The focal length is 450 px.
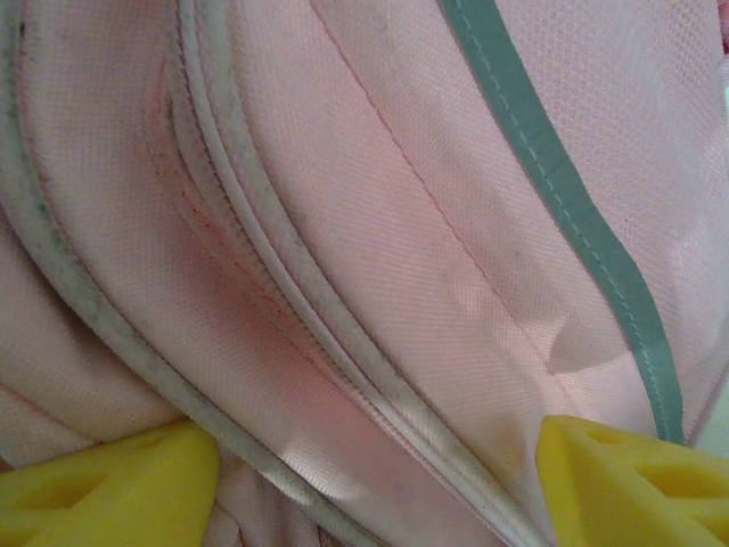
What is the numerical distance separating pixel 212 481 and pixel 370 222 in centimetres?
6.1

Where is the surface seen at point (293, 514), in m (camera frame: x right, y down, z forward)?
(-0.016, 0.054, 0.100)

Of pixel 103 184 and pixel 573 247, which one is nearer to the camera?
pixel 103 184

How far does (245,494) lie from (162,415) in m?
0.028

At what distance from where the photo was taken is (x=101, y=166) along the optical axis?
0.074m

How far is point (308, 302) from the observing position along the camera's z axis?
77mm

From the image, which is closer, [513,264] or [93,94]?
[93,94]

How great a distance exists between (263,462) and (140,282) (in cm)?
4.0

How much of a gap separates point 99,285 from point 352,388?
0.048m

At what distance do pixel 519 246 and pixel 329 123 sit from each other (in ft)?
0.160

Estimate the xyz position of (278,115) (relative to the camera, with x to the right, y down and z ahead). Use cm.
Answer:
(-1.3, -2.4, 6.9)

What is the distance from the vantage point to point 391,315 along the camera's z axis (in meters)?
0.084

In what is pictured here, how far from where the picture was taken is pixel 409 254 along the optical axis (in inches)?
3.40

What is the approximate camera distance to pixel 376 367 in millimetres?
84

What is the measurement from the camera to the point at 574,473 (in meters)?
0.083

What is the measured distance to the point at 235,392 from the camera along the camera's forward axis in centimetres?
8.2

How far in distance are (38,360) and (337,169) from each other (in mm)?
59

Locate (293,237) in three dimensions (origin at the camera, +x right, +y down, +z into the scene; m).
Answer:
(-0.012, -0.006, 0.074)

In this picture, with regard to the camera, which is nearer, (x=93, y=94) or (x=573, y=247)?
(x=93, y=94)

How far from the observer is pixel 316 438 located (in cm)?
8.8

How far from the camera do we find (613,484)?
7.1 centimetres
